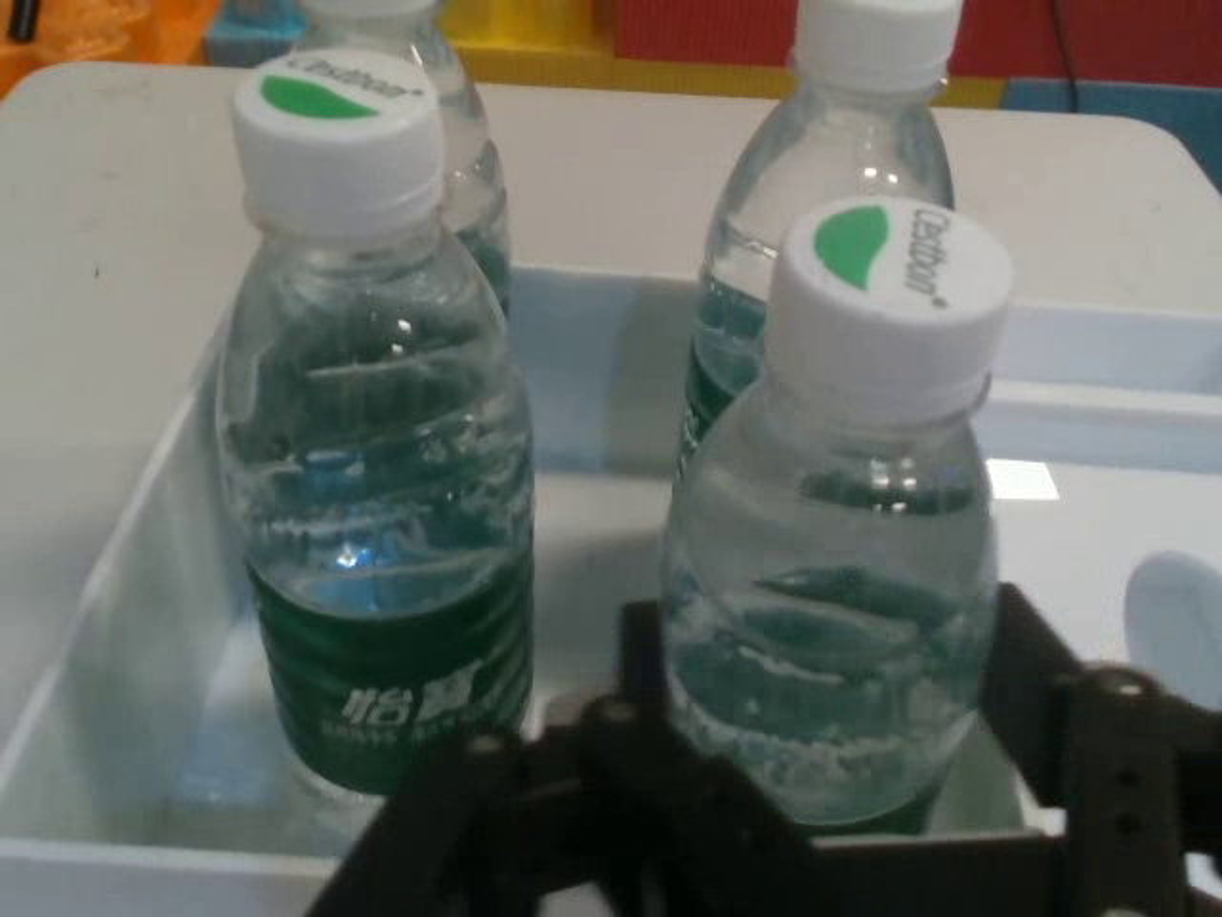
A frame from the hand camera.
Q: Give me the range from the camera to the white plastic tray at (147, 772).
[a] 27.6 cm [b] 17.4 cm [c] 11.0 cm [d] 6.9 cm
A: a
